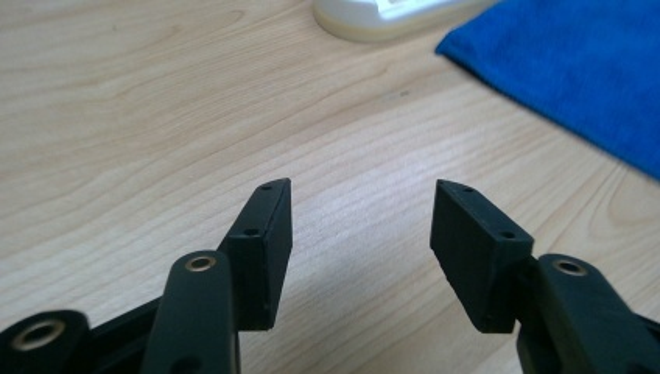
* **the spot at (598, 59) or the spot at (450, 130) nearer camera:** the spot at (450, 130)
* **towel pixel:** (578, 70)
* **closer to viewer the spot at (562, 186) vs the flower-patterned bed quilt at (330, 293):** not found
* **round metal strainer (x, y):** round metal strainer not found
